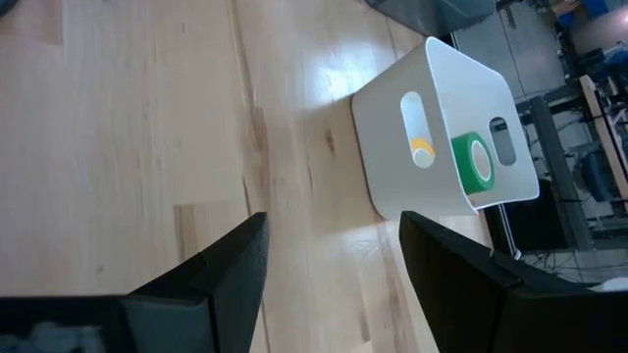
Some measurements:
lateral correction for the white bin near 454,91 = right
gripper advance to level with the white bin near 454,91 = 11 in
